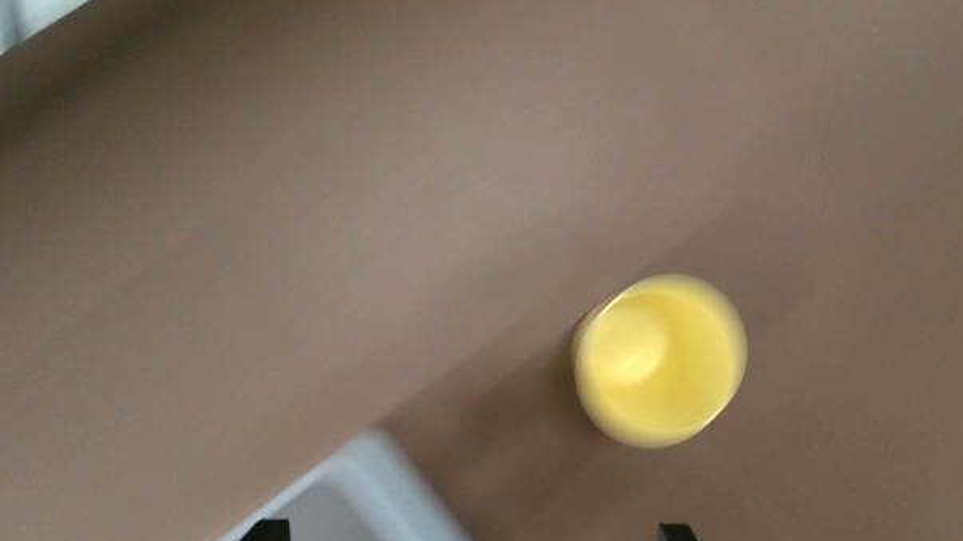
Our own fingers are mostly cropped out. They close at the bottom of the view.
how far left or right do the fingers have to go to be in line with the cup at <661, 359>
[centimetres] 9.8 right
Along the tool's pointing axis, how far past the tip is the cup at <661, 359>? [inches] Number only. 8.4
